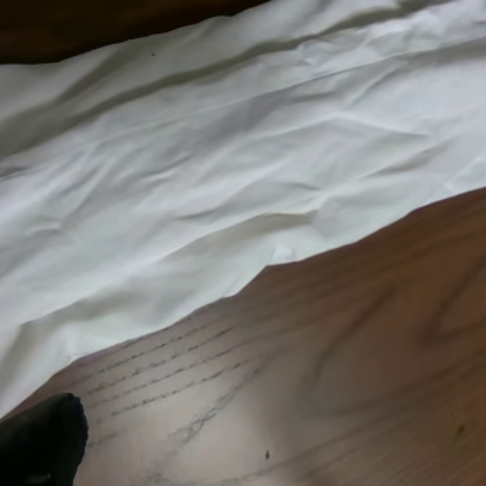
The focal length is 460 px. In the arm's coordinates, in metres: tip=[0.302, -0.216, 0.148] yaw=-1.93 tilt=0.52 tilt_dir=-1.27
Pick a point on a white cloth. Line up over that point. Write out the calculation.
White cloth: at (83, 189)
Spot straight below the gripper: (183, 286)
Gap right in the image ≈ -0.041 m
Gap up in the image ≈ 0.046 m
Image right, in the arm's axes = (cos(yaw), sin(yaw)) = (cos(-1.93), sin(-1.93)) = (-0.352, -0.936)
Image up, in the arm's axes = (-sin(yaw), cos(yaw)) = (0.936, -0.352)
Move = gap right · image right + gap up · image up = -0.041 · (-0.352, -0.936) + 0.046 · (0.936, -0.352) = (0.057, 0.022) m
New position = tip + move = (0.302, -0.216) + (0.057, 0.022) = (0.359, -0.194) m
Distance to move = √(0.057² + 0.022²) = 0.061 m
Lined up to begin with (within 0.02 m)? 0.061 ≥ 0.02, so no
